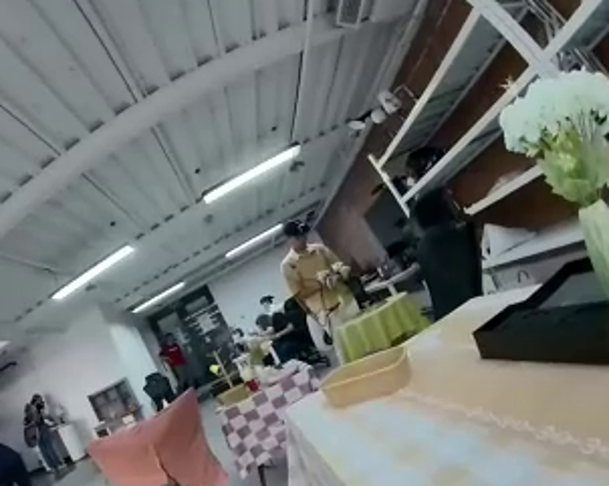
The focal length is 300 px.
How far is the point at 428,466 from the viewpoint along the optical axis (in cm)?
25.9

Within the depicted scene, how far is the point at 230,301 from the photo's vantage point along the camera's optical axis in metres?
4.97

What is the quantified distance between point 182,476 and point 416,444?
1.37 m

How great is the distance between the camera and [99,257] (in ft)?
11.65

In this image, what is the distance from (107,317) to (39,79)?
3.64 meters

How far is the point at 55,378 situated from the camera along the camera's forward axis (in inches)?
130.94

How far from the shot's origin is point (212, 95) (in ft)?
8.73

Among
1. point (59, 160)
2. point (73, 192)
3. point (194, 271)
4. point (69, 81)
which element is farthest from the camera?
point (194, 271)

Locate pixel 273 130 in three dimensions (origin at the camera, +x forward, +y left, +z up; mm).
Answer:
(3742, 310, 1324)

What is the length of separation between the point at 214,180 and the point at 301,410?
3.67 meters

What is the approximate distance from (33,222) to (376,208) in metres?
4.02

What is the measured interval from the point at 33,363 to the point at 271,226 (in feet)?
15.44

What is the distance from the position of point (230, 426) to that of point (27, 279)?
10.788 feet

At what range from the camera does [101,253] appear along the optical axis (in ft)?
11.51

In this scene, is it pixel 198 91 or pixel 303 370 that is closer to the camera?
pixel 303 370

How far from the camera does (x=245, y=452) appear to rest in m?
1.41

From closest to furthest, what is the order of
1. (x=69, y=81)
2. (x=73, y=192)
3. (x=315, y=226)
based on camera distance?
(x=69, y=81) < (x=73, y=192) < (x=315, y=226)

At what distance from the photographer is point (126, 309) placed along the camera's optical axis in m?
4.42

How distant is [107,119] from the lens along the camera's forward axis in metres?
2.07

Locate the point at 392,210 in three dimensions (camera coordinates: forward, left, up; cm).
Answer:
(407.8, -107.2, 40.7)

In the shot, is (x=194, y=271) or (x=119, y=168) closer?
(x=119, y=168)

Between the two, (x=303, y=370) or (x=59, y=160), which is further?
(x=59, y=160)

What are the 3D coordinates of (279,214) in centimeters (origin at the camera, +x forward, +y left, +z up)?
(569.8, 43.3, 50.5)
